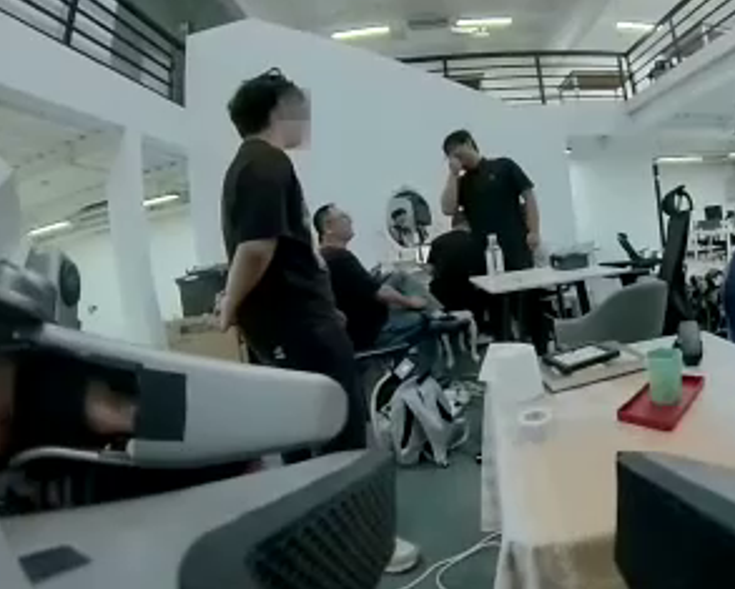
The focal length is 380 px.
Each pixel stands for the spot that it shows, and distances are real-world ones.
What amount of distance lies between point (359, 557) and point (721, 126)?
628.4cm

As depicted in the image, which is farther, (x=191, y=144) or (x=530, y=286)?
(x=191, y=144)

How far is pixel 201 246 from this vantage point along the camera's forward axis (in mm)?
3680

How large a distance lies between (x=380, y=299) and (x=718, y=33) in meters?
4.557

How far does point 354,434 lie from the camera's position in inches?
46.42

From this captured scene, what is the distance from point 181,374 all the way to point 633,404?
700mm

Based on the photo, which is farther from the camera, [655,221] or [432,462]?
[655,221]

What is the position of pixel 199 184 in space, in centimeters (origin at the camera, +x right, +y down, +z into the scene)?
(-162.4, -99.7, 361.8)

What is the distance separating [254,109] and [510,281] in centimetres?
125.3

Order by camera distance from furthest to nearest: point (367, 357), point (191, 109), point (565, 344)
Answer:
point (191, 109) → point (367, 357) → point (565, 344)

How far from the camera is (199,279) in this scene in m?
3.154

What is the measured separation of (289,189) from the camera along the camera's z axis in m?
1.113

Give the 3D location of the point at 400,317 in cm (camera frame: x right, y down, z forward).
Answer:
(18.7, 13.4, 226.3)

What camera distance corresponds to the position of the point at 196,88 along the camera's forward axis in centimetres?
354.0

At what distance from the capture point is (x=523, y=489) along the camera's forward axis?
1.492ft

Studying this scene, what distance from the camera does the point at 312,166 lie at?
10.536ft

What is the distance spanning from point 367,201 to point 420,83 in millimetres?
1210

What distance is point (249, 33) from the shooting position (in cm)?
326.9

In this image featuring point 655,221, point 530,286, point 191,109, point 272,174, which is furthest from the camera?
point 655,221

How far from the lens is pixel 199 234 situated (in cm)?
367.6

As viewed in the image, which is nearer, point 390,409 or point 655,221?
point 390,409

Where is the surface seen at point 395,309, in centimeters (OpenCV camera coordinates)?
(15.9, 9.1, 228.8)

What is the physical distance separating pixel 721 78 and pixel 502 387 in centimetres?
423.0
